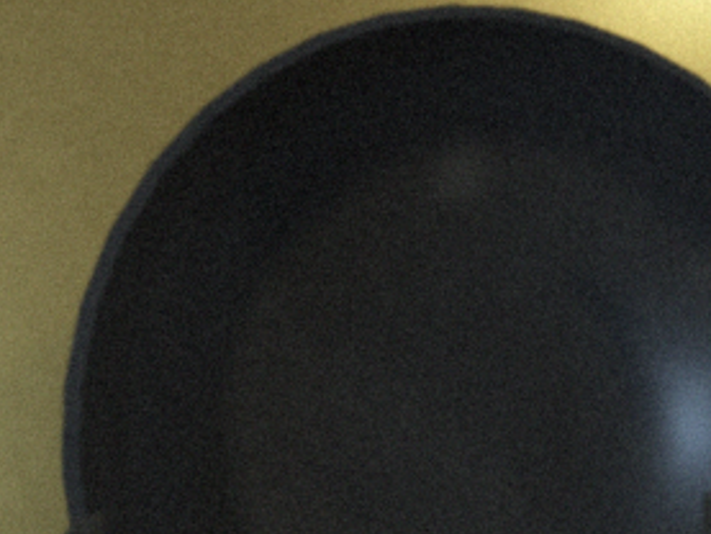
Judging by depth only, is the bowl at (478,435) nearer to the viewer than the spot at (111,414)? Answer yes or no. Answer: no
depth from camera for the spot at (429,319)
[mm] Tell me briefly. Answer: The spot at (429,319) has a depth from the camera of 232 mm.
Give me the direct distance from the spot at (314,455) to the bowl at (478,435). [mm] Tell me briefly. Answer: Between the spot at (314,455) and the bowl at (478,435), the distance is 40 mm.
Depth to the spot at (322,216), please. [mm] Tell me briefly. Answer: The estimated depth of the spot at (322,216) from the camera is 223 mm.
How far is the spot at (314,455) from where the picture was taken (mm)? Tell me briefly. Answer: From where the picture was taken, the spot at (314,455) is about 221 mm away.
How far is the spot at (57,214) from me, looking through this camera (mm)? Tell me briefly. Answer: The spot at (57,214) lies at roughly 226 mm from the camera.
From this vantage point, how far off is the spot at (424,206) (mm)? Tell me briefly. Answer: From where the picture was taken, the spot at (424,206) is about 232 mm away.
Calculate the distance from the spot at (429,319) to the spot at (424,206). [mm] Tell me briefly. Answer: The estimated distance from the spot at (424,206) to the spot at (429,319) is 28 mm.
